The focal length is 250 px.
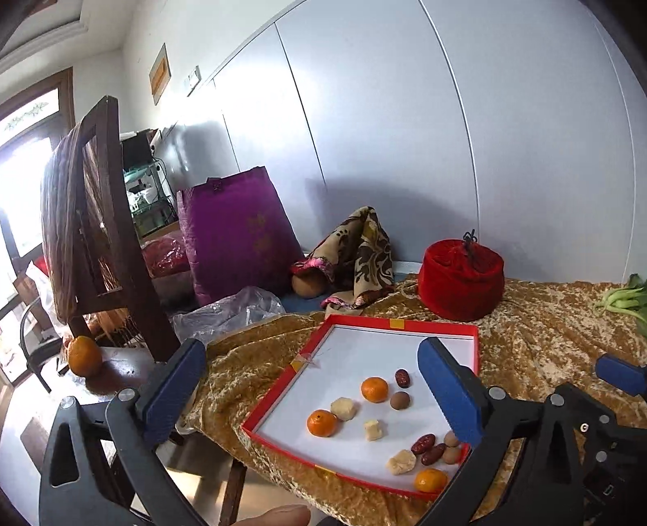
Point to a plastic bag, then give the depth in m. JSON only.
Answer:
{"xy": [230, 313], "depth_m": 0.465}

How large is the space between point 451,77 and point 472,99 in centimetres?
5.7

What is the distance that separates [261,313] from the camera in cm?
45.7

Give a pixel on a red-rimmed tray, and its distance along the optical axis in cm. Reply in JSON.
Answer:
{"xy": [365, 350], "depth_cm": 38.0}

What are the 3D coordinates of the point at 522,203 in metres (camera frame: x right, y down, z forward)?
(0.380, -0.114, 0.359)

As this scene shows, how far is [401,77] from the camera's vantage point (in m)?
0.389

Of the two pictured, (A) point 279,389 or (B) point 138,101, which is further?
(B) point 138,101

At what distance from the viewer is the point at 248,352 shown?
0.387 metres

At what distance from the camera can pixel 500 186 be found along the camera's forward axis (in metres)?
0.376

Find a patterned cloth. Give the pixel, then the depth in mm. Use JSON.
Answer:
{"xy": [357, 260], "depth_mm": 482}

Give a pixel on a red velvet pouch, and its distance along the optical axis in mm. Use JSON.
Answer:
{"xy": [461, 280], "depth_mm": 362}

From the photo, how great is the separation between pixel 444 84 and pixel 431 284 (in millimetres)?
380

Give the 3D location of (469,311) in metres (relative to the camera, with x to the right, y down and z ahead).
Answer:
(0.243, 0.080, 0.364)

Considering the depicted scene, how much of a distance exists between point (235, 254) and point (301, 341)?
22.2 cm

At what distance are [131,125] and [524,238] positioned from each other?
107.59 inches

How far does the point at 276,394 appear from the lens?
0.310m

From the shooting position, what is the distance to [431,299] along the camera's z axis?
41.1 centimetres

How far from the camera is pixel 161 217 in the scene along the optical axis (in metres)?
1.165

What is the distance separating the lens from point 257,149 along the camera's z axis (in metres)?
0.740

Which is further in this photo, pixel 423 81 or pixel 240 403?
pixel 423 81

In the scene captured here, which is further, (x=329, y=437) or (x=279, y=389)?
(x=279, y=389)

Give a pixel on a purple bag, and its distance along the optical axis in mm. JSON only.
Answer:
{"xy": [238, 239], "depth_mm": 484}

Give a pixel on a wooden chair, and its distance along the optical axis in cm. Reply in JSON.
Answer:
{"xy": [99, 227], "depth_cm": 34.6}
